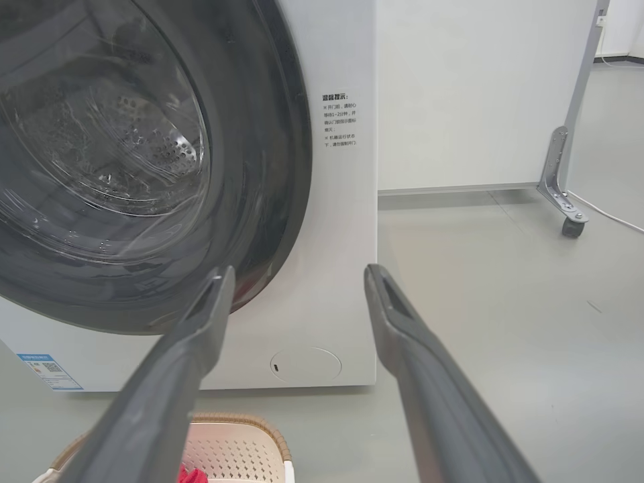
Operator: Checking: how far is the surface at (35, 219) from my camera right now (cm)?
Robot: 40.2
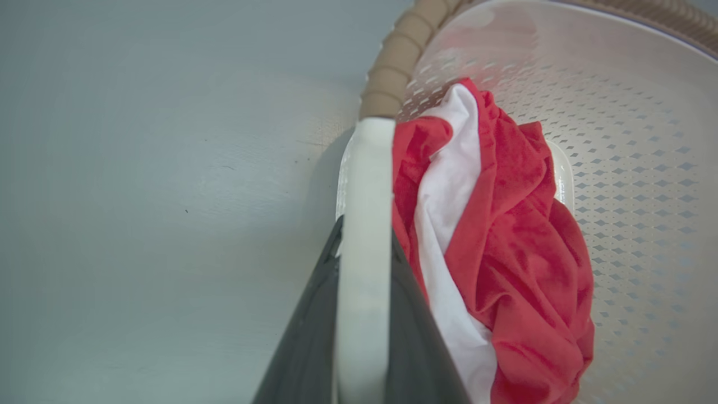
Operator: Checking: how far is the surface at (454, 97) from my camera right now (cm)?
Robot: 14.0
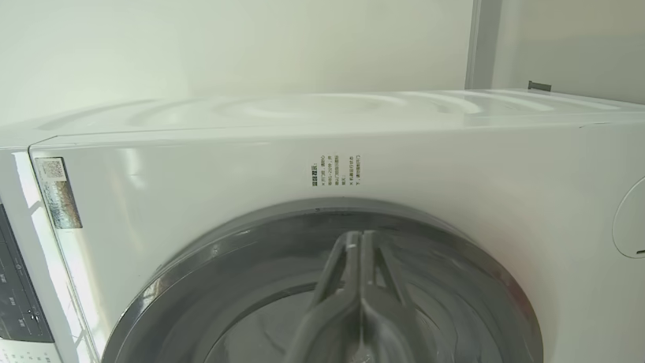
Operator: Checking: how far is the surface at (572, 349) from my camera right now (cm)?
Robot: 45.4
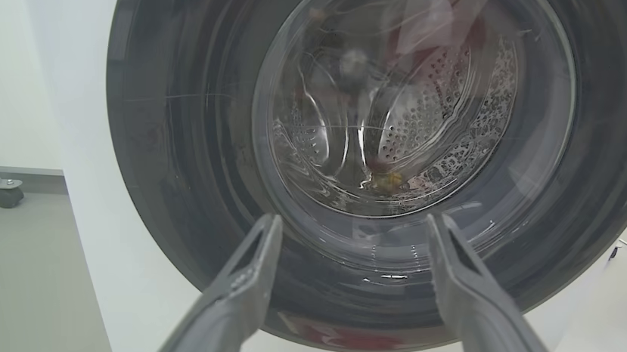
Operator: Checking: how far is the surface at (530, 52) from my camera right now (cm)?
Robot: 32.1
